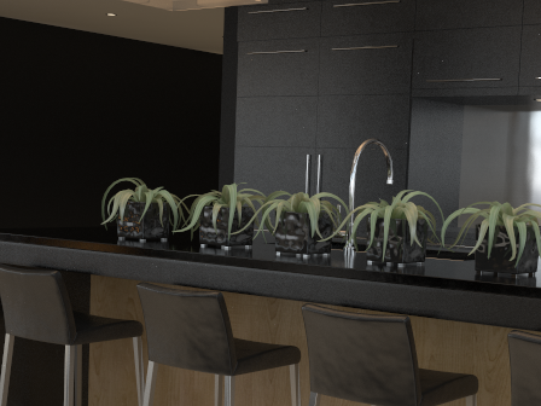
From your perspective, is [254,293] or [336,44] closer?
[254,293]

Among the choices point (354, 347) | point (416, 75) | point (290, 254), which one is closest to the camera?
point (354, 347)

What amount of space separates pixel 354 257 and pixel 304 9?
3.82 metres

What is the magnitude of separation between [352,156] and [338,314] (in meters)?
3.93

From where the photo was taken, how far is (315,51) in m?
7.13

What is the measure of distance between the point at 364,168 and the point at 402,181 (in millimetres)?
302

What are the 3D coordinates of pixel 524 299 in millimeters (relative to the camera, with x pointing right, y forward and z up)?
(685, 2854, -259)

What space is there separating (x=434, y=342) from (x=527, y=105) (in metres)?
3.60

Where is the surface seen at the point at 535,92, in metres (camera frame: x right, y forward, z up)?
(1.52, 6.16, 0.63)

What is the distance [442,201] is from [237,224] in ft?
11.2

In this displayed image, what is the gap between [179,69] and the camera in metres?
12.3

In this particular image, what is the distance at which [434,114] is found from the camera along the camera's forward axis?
272 inches

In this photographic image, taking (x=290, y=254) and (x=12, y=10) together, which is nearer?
(x=290, y=254)

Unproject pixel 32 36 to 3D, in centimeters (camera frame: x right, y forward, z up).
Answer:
(-234, 1065, 162)

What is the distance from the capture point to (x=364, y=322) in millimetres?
3026

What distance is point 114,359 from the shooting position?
15.4 feet

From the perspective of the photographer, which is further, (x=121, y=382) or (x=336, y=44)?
(x=336, y=44)

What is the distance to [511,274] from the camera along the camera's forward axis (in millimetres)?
3145

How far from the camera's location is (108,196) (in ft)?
37.8

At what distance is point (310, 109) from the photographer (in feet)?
23.5

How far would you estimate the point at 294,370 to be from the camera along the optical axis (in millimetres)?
3732

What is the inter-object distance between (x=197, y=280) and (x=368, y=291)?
69 centimetres

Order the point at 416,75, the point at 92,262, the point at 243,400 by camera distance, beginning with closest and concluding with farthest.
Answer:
1. the point at 92,262
2. the point at 243,400
3. the point at 416,75
